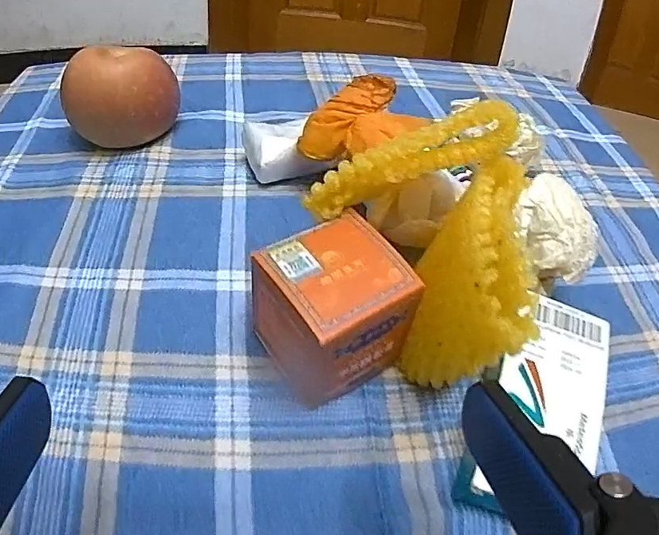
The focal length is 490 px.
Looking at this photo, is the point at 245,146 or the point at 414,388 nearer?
the point at 414,388

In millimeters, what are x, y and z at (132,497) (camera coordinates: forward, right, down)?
(148, -66, 81)

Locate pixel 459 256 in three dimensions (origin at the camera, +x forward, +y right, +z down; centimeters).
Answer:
(15.3, 4.1, -0.3)

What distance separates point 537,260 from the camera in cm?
19.7

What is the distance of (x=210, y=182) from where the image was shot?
272 mm

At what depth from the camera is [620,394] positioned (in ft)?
0.657

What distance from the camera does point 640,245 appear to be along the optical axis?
0.278m

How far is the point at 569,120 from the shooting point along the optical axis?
0.383 m

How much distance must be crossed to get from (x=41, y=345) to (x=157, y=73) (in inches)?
6.91

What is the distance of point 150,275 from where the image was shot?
219 mm

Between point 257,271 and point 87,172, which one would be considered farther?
point 87,172

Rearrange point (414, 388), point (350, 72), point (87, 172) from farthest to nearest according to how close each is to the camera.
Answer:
point (350, 72), point (87, 172), point (414, 388)

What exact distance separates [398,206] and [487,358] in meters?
0.083

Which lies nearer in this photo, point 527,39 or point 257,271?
point 257,271

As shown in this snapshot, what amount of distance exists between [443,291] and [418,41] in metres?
1.767

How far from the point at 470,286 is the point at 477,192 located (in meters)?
0.034

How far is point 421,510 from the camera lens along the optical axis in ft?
0.521

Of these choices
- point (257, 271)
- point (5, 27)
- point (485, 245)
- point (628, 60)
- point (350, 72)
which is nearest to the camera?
point (485, 245)

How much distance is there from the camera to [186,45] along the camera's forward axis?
1457mm

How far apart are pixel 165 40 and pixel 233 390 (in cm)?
156.8

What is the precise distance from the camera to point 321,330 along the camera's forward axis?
0.491ft

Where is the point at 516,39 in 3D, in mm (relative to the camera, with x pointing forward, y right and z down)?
(1466, 662, -757)

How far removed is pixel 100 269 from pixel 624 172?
375 millimetres
